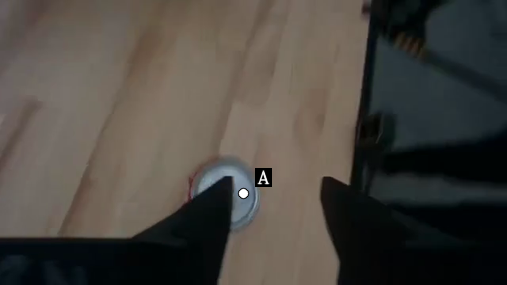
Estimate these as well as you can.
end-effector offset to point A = 2.0 cm to the left, 5.2 cm down, 8.4 cm forward
